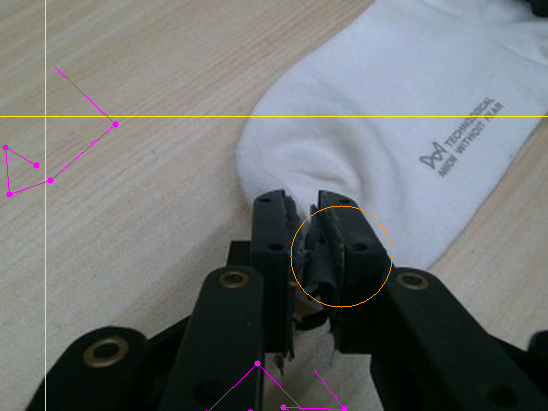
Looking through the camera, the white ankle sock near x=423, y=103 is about one hundred forty-one millimetres away.
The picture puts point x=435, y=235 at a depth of one hundred fourteen millimetres.
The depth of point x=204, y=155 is one hundred twenty-five millimetres.
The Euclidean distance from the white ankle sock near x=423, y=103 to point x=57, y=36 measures one hundred forty-one millimetres.
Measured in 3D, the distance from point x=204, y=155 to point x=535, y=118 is one hundred twenty-nine millimetres.
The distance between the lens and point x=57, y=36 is one hundred thirty-eight millimetres.
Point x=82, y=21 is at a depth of one hundred forty-three millimetres.
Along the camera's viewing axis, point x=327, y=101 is one hundred eighteen millimetres out.
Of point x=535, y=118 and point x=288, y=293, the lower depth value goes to point x=288, y=293.
